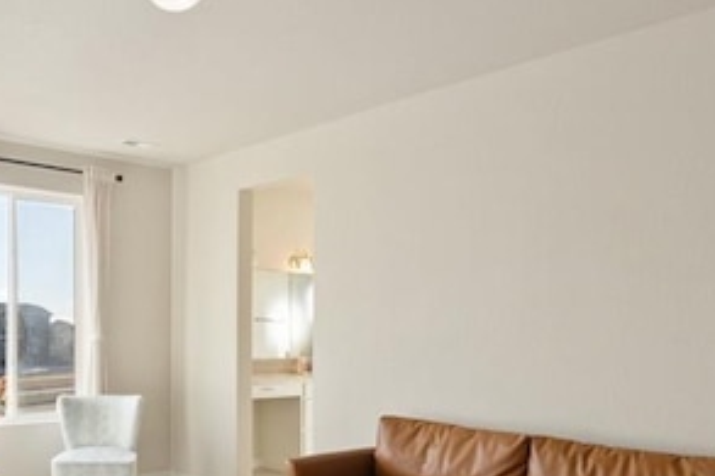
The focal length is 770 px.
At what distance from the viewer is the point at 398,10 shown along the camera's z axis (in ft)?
12.2

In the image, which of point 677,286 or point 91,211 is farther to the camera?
point 91,211

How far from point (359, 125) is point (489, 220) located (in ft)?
3.87

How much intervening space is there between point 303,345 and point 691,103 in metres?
4.28

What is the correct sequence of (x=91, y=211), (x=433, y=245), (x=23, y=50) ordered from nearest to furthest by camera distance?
(x=23, y=50)
(x=433, y=245)
(x=91, y=211)

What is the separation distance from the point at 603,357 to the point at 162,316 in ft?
12.0

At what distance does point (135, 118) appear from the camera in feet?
16.8

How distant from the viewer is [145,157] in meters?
6.22

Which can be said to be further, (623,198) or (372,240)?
(372,240)

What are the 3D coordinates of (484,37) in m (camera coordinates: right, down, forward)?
(0.57, -0.95, 4.12)

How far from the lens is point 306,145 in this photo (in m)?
5.59

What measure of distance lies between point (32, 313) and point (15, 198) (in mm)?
898

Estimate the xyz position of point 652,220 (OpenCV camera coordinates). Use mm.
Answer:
(1343, -53, 4024)

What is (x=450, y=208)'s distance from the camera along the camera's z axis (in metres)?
4.75

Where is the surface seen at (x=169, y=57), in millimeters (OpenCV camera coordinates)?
(-1000, -944, 4071)

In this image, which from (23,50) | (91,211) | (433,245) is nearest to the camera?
(23,50)

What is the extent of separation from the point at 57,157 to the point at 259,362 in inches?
103

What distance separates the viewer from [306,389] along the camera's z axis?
6.73 meters

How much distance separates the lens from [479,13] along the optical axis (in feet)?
12.6

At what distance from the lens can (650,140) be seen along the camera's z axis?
4.07 m

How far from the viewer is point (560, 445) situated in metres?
3.92

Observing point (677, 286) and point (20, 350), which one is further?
point (20, 350)

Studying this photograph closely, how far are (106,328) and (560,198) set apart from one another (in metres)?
3.53
